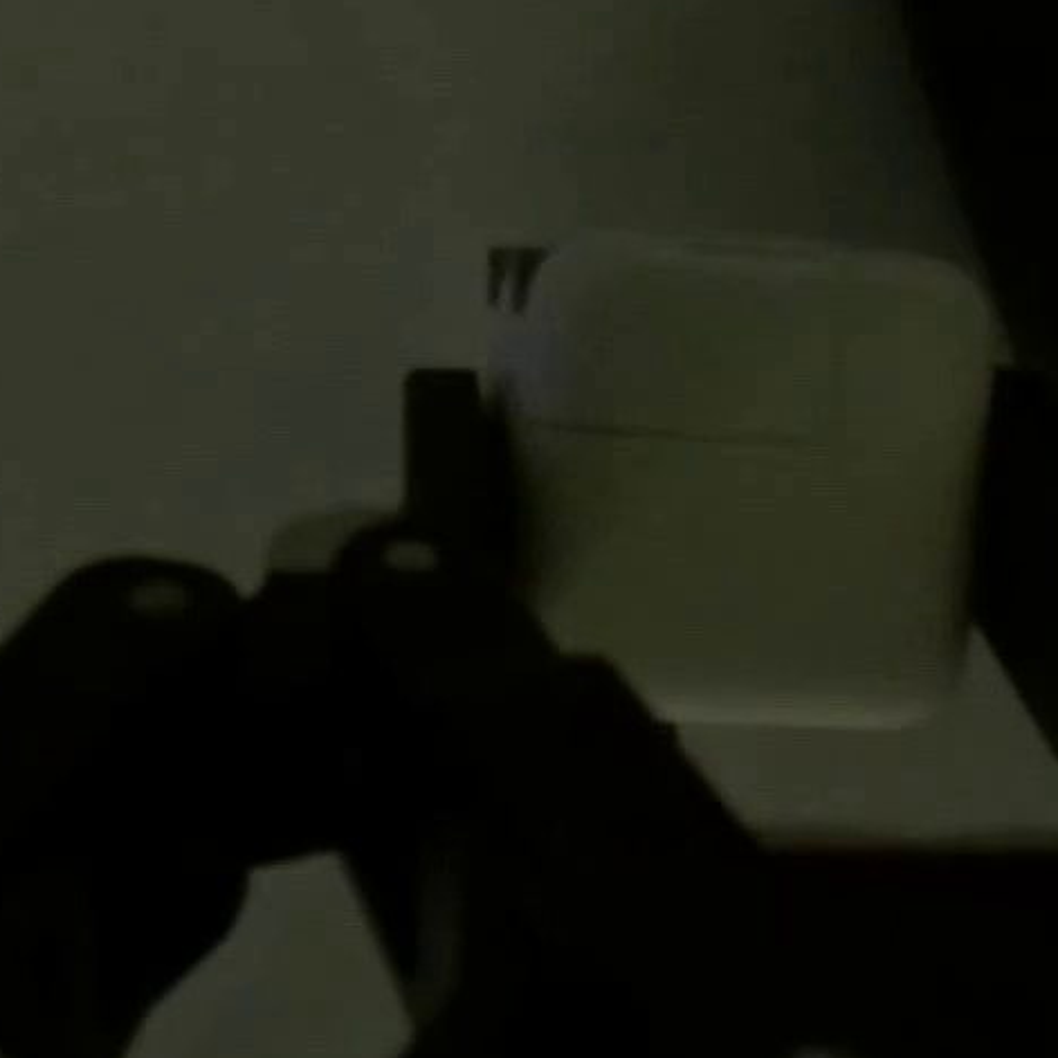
[INFO] depth at the blocky white plug (centimetres): 15
[INFO] width of the blocky white plug in scene (centimetres): 4
